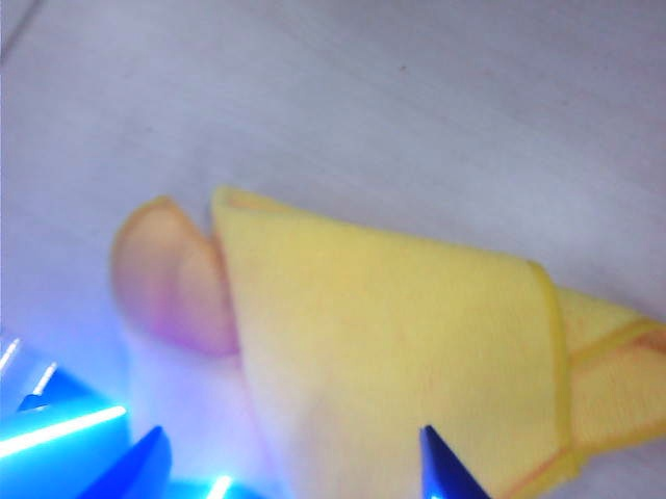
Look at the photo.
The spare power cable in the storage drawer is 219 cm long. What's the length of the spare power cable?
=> The spare power cable is 219 cm long.
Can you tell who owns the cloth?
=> I can't tell who owns it from a photo.
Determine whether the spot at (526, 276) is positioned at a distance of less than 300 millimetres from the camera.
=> yes
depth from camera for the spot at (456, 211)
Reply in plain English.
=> The camera is separated from the spot at (456, 211) by 205 millimetres.
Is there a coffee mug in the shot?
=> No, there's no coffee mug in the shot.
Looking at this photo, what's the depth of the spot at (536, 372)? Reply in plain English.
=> The camera is separated from the spot at (536, 372) by 191 millimetres.
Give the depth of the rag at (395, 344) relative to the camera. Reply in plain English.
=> The rag at (395, 344) lies at roughly 195 millimetres from the camera.
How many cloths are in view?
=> There is one cloth in view.
